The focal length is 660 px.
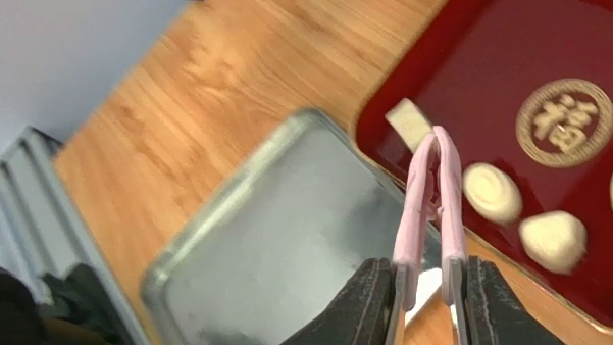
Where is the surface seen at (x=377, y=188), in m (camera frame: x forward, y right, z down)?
(0.419, 0.047, 0.010)

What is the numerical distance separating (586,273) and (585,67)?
0.12m

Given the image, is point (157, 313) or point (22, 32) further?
point (22, 32)

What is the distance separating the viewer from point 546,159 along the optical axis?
35.5cm

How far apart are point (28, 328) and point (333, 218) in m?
0.19

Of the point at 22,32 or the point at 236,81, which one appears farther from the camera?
the point at 22,32

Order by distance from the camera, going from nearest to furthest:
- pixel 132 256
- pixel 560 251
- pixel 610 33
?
1. pixel 560 251
2. pixel 610 33
3. pixel 132 256

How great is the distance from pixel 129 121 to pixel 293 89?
182 millimetres

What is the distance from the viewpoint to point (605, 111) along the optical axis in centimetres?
34.6

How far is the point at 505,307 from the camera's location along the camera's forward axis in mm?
106

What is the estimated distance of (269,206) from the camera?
18.44 inches

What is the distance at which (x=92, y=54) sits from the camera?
2.278ft

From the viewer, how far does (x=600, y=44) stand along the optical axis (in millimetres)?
366

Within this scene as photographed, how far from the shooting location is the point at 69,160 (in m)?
0.65

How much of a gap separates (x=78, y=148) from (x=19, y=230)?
88mm

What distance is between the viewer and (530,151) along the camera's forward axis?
36.3 cm

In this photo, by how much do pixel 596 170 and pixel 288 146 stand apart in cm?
22.5

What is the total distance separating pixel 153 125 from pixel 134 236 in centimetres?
10.3

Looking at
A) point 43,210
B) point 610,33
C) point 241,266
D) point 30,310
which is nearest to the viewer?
point 610,33

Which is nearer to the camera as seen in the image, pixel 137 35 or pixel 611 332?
pixel 611 332

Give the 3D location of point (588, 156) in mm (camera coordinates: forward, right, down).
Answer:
(341, 154, -9)

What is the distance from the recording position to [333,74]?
0.49 m

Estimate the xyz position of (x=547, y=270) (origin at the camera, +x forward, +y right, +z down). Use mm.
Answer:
(326, 125, 51)
